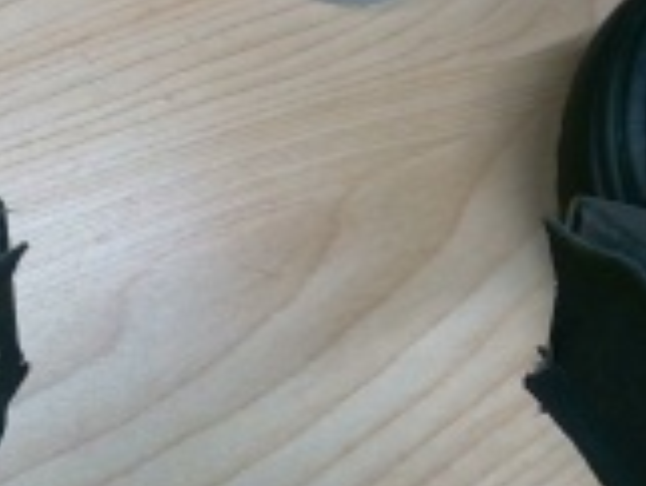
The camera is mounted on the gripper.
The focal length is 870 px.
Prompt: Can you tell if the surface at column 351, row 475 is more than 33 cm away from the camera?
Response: no

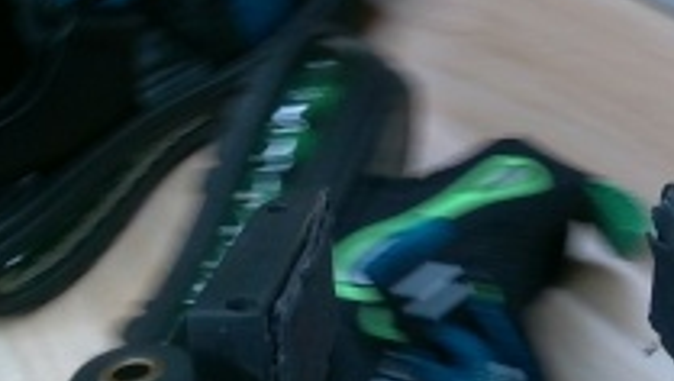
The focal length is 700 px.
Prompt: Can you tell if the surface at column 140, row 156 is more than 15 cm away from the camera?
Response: yes

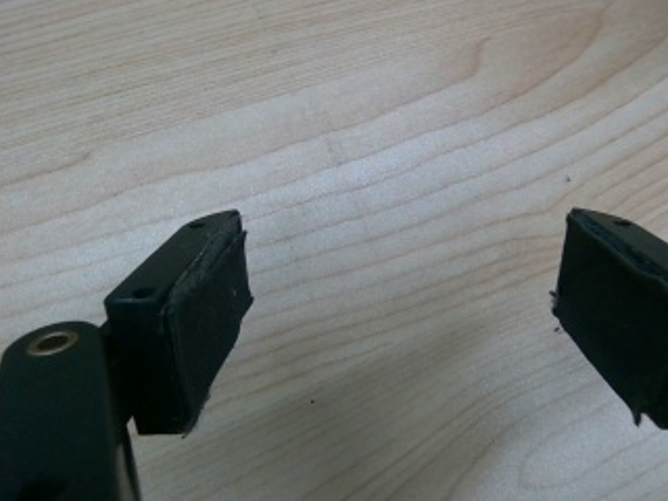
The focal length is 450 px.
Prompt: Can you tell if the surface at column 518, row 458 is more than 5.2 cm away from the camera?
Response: yes

